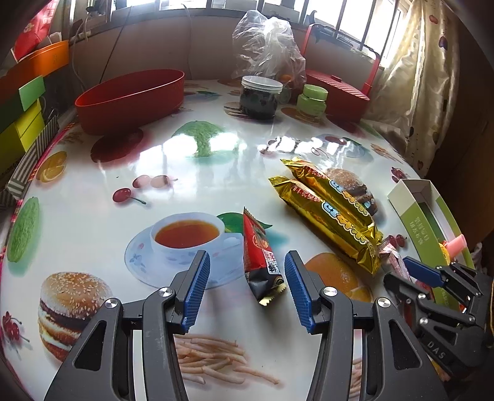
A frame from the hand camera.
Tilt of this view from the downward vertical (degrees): 41 degrees
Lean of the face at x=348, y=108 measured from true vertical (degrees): 2 degrees
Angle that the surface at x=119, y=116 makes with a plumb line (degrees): 1 degree
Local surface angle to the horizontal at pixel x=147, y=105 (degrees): 89 degrees
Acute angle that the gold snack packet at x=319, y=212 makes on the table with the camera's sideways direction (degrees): 44 degrees
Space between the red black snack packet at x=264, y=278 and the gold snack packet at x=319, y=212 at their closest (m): 0.047 meters
